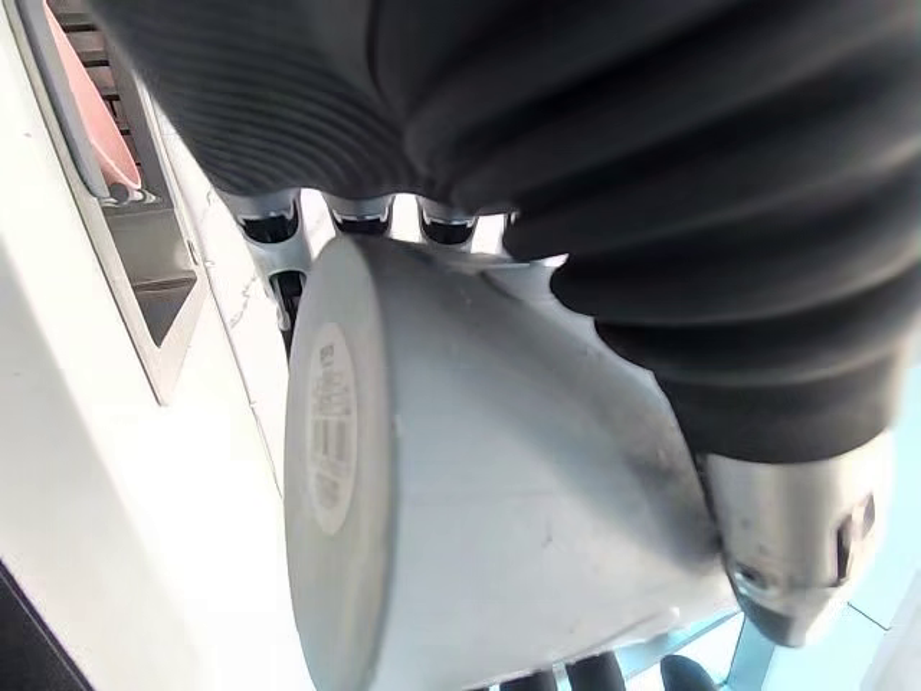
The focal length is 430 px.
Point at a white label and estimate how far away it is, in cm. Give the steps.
Position in the image: (334, 406)
Edges: (331, 323), (331, 534)
Span in the image = 534 - 323 = 211 px
True span ≈ 4.3 cm
Depth = focal length × true span / span in the image = 430 × 4.3 / 211 = 8.8 cm
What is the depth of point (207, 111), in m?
0.07
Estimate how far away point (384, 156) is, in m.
0.07
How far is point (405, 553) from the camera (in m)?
0.07
